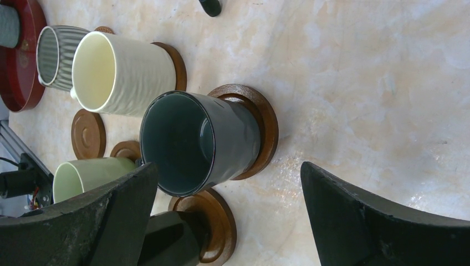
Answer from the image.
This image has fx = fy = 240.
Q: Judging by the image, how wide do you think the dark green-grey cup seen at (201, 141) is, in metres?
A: about 0.114m
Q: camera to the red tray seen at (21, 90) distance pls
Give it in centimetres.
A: about 63.2cm
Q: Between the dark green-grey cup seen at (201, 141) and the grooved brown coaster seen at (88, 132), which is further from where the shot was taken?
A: the grooved brown coaster
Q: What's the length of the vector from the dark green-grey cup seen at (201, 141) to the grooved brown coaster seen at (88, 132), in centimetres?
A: about 28.9cm
